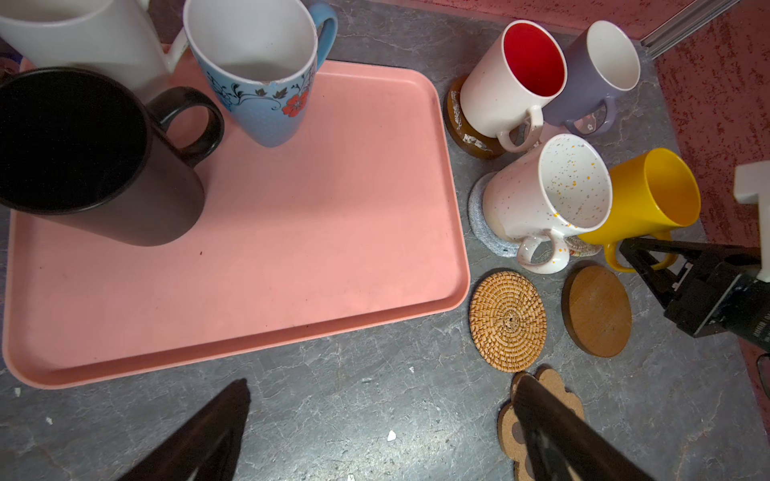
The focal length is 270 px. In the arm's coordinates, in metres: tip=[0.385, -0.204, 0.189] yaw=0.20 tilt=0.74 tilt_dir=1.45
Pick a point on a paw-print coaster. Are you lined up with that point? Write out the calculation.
Paw-print coaster: at (506, 425)
Going straight down, the gripper lands at: (327, 338)
Error right in the image ~ 0.193 m
Error up in the image ~ -0.090 m
Image right, in the arm's axes = (cos(yaw), sin(yaw)) = (cos(0.20), sin(0.20)) = (0.980, 0.199)
Image up, in the arm's axes = (-sin(yaw), cos(yaw)) = (-0.199, 0.980)
Move = error right * image right + error up * image up = 0.193 * (0.980, 0.199) + (-0.090) * (-0.199, 0.980) = (0.207, -0.050) m
Target = tip + move = (0.385, -0.204) + (0.207, -0.050) = (0.592, -0.254) m
Distance to move = sqrt(0.207**2 + (-0.050)**2) = 0.213 m
Lined up (within 0.02 m)? 0.213 >= 0.02, so no
